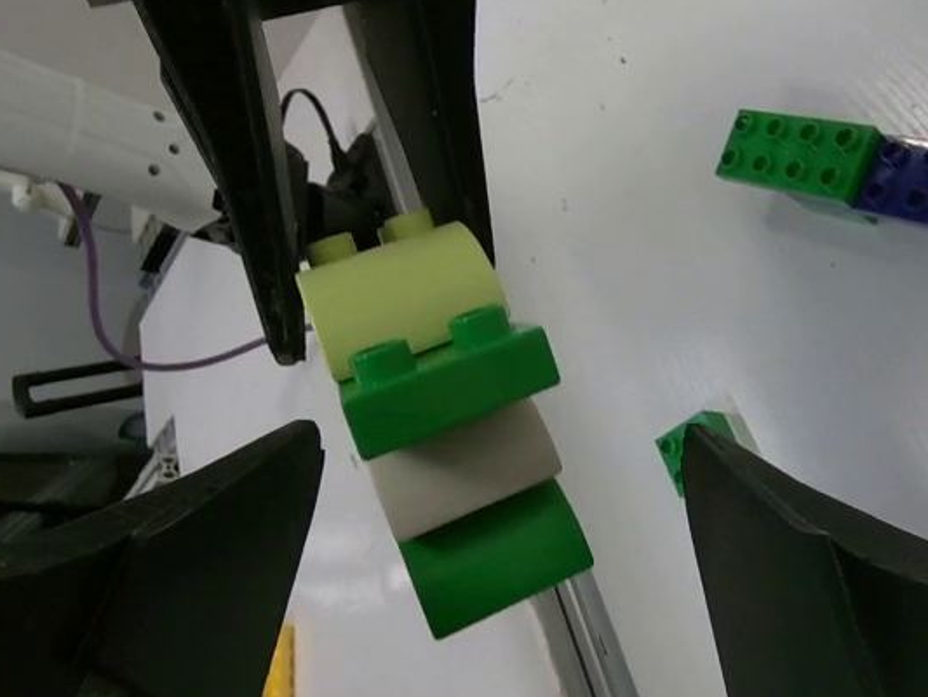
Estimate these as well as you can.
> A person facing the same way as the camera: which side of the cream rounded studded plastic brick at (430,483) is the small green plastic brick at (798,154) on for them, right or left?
right
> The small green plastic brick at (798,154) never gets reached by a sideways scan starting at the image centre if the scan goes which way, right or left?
left
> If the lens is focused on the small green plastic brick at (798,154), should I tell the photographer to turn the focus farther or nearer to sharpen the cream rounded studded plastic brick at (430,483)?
nearer
